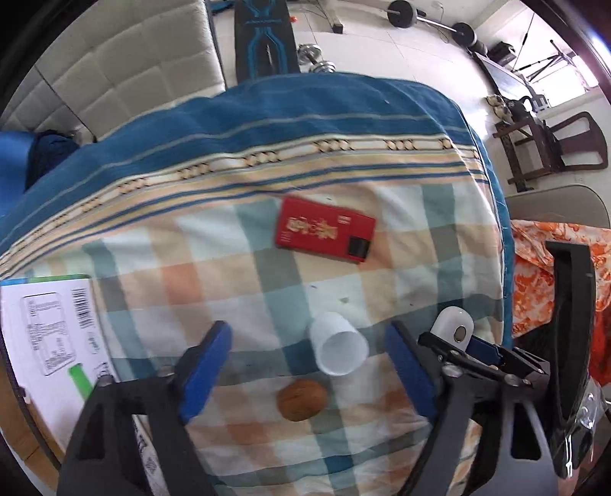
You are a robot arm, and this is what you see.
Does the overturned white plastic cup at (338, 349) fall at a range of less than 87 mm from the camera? No
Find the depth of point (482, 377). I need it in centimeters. 10.2 cm
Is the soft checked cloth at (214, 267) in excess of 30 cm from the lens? No
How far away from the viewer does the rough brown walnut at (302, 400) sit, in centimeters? 14.9 cm
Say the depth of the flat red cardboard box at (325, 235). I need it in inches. 6.3 in
